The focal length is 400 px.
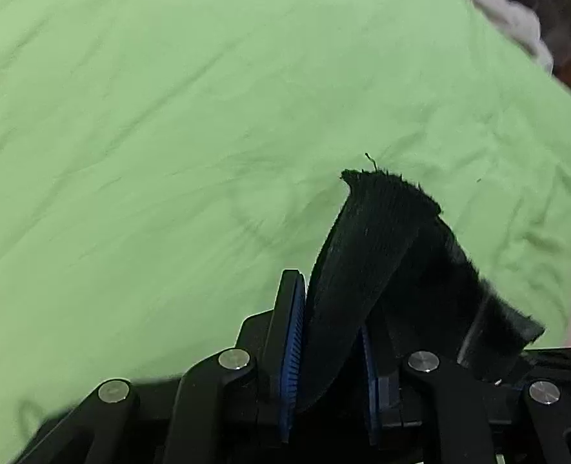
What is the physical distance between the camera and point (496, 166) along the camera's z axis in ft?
1.133

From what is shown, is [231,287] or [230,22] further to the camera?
[230,22]

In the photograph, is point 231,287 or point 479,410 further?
point 231,287

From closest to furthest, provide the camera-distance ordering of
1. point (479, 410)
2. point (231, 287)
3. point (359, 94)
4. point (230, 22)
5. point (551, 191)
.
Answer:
point (479, 410)
point (231, 287)
point (230, 22)
point (359, 94)
point (551, 191)

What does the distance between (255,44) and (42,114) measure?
16.1 centimetres

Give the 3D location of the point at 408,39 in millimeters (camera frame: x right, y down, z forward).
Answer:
(123, -194, 354)

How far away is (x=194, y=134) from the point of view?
0.779ft

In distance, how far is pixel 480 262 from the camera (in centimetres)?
29.8

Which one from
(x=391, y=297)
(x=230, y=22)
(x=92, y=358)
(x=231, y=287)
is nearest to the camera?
(x=391, y=297)

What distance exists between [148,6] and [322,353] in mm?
260

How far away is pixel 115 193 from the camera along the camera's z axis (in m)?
0.211

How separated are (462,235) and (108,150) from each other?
26.8 cm

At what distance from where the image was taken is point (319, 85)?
287 millimetres

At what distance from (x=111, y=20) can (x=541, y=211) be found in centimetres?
42.3

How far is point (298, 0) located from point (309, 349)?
1.006ft

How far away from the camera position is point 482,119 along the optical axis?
1.197 ft

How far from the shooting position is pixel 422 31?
1.216 ft

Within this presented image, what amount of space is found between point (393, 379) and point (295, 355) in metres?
0.024

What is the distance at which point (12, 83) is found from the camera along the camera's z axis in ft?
0.625

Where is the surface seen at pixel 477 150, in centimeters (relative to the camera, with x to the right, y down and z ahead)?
(18.4, -7.5, 34.4)

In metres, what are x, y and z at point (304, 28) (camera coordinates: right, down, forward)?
(0.013, -0.167, 0.296)

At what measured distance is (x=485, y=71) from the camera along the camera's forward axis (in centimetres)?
39.5

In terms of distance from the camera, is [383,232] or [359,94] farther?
[359,94]
